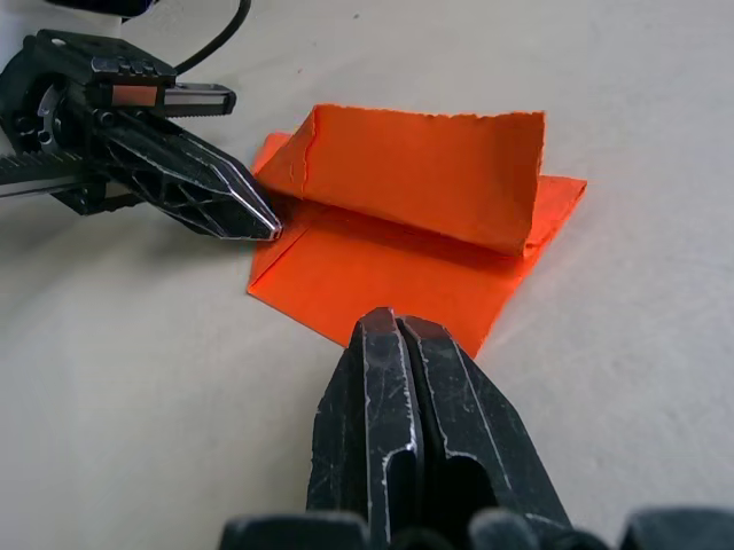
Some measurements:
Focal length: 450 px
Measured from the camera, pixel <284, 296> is 14.0 cm away.
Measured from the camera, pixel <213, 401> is 12.5 cm away.
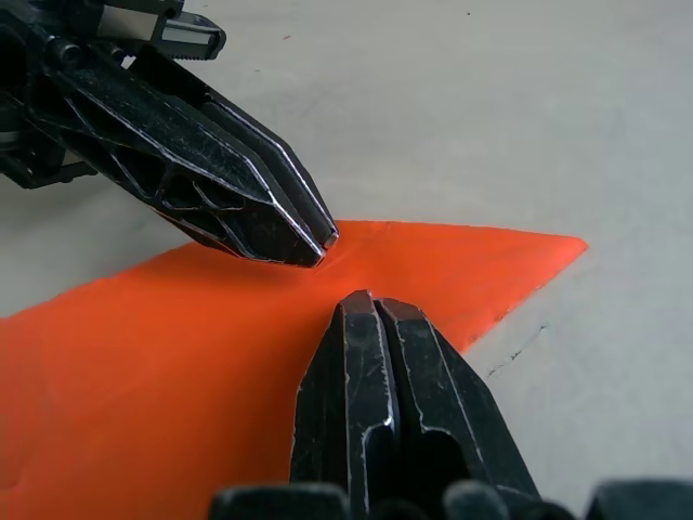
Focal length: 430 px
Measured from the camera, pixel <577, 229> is 11.8 cm away.
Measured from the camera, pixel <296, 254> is 10.2 cm away.
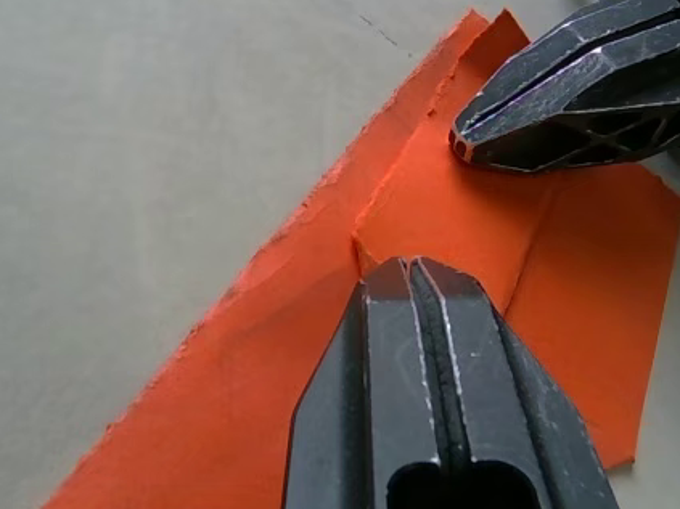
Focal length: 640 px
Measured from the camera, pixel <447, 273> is 8.1 cm away.
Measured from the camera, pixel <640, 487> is 11.0 cm away.
